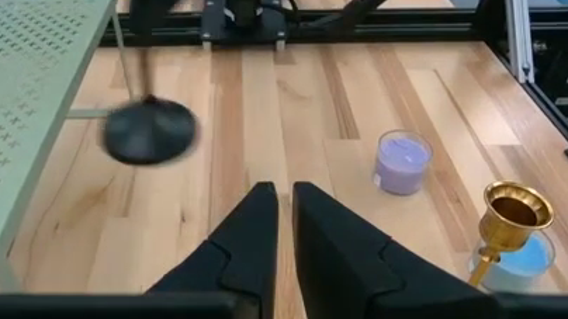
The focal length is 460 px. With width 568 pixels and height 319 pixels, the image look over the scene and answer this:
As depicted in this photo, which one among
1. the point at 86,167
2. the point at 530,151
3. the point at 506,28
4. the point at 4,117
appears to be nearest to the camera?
the point at 4,117

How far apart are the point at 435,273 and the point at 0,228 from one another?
23.3cm

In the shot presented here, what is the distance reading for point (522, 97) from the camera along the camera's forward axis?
23.62 inches

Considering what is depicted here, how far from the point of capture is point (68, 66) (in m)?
0.338

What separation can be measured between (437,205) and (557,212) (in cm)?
11.2

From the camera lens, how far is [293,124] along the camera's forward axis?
541mm

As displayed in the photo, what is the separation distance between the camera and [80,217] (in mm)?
427

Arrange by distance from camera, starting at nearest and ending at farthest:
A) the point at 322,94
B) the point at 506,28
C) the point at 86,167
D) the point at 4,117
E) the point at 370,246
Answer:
the point at 370,246 → the point at 4,117 → the point at 86,167 → the point at 322,94 → the point at 506,28

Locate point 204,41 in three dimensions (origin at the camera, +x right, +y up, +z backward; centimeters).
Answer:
(-11.7, 17.3, -65.0)

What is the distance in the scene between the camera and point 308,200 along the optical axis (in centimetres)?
9.6

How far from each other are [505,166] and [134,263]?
1.280 feet

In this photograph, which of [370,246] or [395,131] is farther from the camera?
[395,131]

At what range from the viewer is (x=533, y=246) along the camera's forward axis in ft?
1.260

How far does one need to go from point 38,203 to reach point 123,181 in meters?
0.084

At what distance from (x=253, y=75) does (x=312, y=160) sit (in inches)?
7.02

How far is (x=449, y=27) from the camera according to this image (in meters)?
0.696

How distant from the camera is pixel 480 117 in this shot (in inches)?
22.22

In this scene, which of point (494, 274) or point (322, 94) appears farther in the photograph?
point (322, 94)

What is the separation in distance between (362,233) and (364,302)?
0.69 inches

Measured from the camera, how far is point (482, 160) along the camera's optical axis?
0.510 meters

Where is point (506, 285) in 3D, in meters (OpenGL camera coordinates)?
(0.174, -0.099, -0.381)

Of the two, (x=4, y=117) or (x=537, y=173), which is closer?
(x=4, y=117)

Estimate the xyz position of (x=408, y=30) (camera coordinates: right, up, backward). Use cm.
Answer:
(18.5, 19.4, -68.5)
